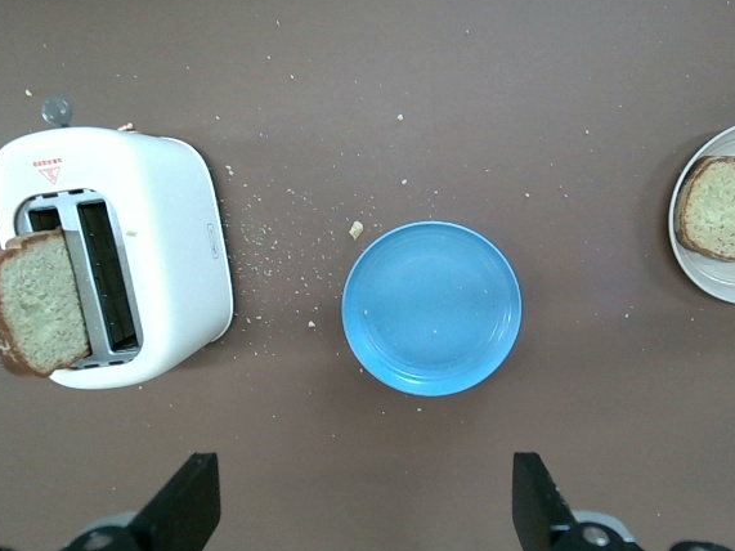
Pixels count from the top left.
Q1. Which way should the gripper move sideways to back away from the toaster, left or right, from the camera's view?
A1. Right

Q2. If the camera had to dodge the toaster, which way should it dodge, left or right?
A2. Right

